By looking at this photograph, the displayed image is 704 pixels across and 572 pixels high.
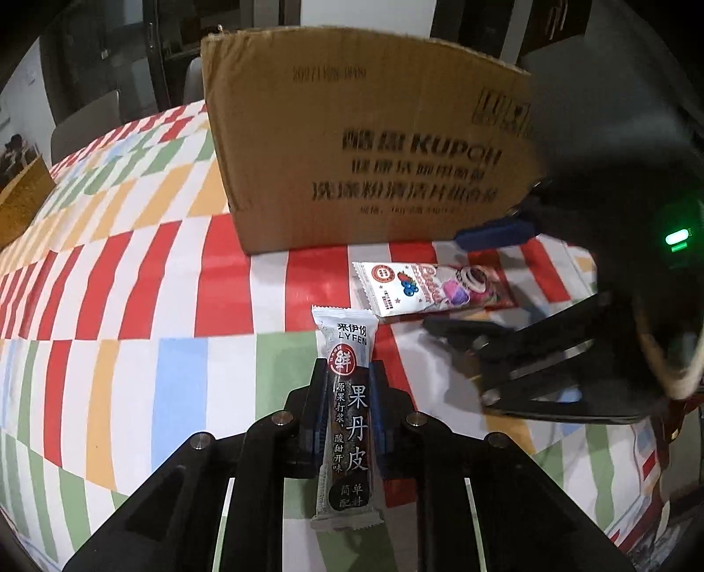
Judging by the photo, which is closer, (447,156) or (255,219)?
(447,156)

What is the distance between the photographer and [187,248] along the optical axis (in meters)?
0.190

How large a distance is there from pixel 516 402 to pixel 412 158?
13.4cm

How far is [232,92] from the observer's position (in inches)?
3.39

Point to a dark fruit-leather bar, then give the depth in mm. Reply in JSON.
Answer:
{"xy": [349, 422], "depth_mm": 100}

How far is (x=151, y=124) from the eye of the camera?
0.356 m

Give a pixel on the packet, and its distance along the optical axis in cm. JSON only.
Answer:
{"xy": [429, 288], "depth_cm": 16.4}

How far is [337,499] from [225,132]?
17.1cm

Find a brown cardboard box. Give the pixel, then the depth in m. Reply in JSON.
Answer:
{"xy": [364, 141], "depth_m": 0.124}

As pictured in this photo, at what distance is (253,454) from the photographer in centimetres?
6.1

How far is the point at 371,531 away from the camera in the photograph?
4.10 inches

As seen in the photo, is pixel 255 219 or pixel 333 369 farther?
pixel 255 219

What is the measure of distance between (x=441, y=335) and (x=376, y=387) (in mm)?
62

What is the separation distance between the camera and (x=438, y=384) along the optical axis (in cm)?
15.2

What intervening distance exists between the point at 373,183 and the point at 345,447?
0.140 meters

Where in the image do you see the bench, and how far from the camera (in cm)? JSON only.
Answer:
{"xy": [131, 281], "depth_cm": 17.0}

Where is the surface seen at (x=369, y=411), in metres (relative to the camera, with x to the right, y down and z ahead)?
(0.009, 0.046, 0.104)

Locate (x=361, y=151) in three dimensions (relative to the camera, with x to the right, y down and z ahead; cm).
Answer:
(0.7, -7.9, 13.0)

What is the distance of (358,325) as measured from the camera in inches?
4.89

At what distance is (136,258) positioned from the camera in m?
0.182

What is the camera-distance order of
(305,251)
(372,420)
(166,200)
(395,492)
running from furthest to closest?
(166,200)
(305,251)
(395,492)
(372,420)
